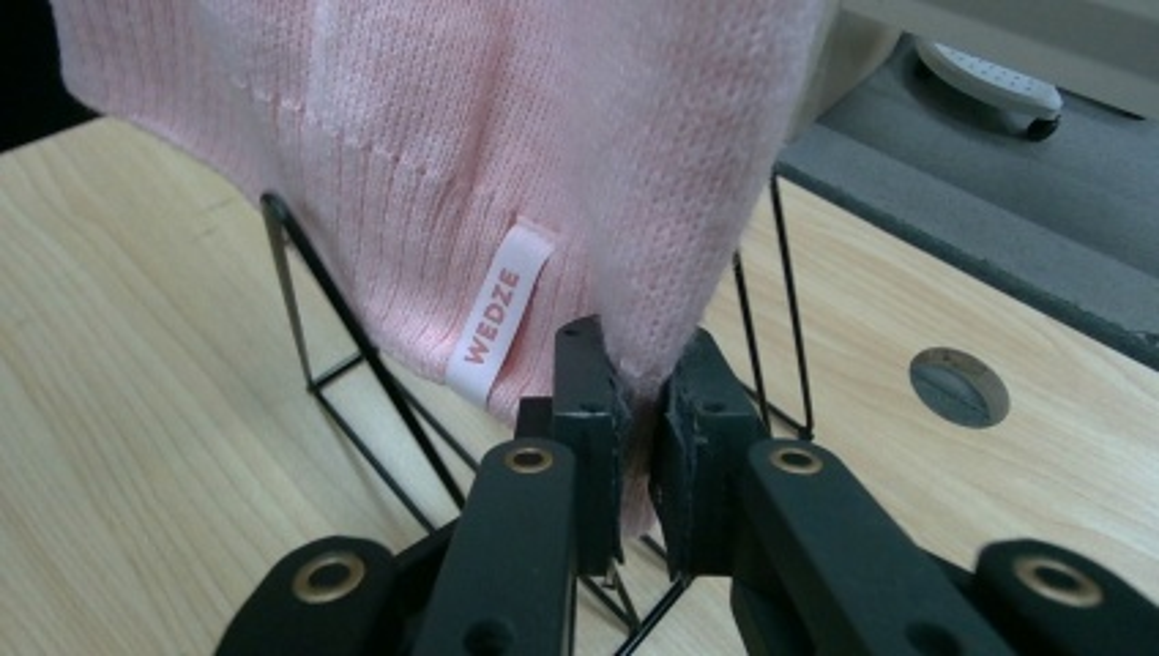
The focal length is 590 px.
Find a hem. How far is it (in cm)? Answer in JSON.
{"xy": [638, 370], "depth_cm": 9.1}
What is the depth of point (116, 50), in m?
0.136
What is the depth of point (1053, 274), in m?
1.169
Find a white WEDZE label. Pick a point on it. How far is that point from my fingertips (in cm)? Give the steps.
Where the fingertips would meet: pixel (625, 373), depth ≈ 11.2 cm
White WEDZE label: pixel (498, 312), depth ≈ 13.5 cm
Forward = object depth - fingertip depth = 13.5 - 11.2 = 2.3 cm
Right of the fingertips ≈ -2.7 cm
Down from the fingertips ≈ -1.2 cm
Straight-line distance = sqrt(forward^2 + right^2 + down^2) = sqrt(2.3^2 + (-2.7)^2 + (-1.2)^2) = 3.7 cm
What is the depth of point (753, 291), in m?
0.344
